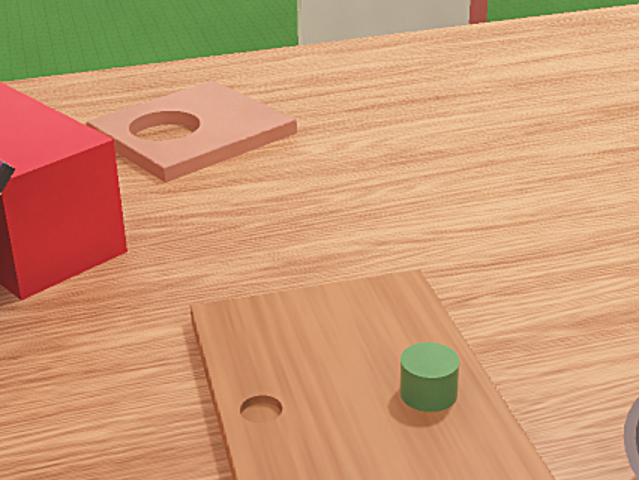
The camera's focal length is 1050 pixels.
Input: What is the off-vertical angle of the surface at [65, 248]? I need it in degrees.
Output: 0
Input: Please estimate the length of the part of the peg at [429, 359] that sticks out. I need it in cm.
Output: 1.6
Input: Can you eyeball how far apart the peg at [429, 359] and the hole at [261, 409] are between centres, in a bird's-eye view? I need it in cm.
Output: 6.3
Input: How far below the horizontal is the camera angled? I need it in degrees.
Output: 31
